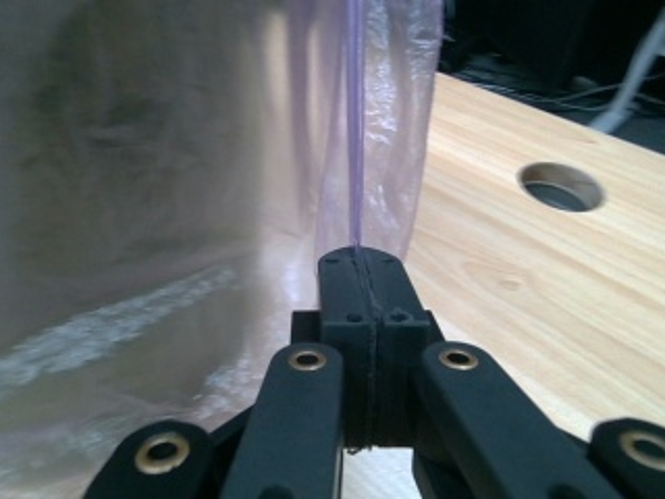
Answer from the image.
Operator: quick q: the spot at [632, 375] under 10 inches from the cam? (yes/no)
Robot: Yes.
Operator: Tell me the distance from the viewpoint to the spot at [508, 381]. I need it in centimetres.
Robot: Depth: 6 centimetres.
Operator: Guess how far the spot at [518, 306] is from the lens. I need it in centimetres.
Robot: The camera is 21 centimetres from the spot at [518, 306].
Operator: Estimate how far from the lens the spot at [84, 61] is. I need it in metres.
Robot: The spot at [84, 61] sits about 0.16 metres away.
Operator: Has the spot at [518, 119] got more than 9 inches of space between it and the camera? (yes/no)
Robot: Yes.
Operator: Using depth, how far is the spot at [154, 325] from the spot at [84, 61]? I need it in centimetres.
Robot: Roughly 11 centimetres in a straight line.
